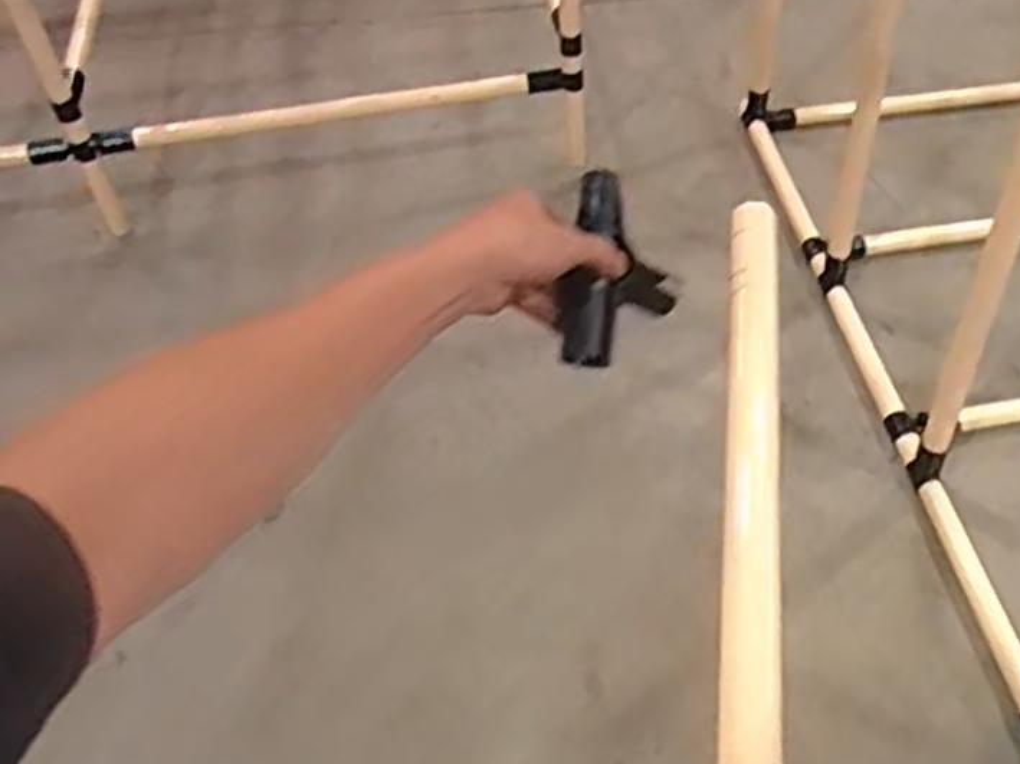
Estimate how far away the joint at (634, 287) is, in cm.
68.3
